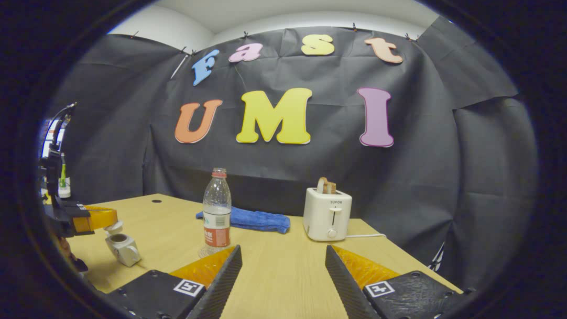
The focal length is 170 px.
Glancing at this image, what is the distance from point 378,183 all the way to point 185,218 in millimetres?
803

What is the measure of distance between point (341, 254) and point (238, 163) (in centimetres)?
73.3

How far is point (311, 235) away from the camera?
1.529 feet

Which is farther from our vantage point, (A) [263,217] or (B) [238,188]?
(B) [238,188]

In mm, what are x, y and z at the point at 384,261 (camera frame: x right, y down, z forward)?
(260, 286, 292)

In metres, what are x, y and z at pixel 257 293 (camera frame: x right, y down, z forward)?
(-0.048, 0.261, 0.198)

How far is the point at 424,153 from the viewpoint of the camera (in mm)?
549

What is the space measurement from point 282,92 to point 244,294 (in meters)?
0.89

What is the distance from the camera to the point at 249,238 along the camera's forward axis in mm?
464

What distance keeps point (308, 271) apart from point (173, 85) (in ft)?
5.52

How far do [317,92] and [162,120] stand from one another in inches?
45.52

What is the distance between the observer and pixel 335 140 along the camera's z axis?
0.69 meters

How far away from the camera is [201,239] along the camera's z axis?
0.39 m

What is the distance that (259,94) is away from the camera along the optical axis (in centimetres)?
83.7

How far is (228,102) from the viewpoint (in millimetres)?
891

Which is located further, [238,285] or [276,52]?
[276,52]

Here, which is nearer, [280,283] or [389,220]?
[280,283]

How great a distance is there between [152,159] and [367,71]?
157.5cm

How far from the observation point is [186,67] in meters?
1.14

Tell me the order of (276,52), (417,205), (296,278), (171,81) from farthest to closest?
(171,81) → (276,52) → (417,205) → (296,278)

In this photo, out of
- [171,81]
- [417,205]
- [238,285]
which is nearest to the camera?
[238,285]

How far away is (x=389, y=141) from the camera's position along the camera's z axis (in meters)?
0.61

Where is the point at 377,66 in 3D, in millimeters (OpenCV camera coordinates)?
(516, -612, 692)
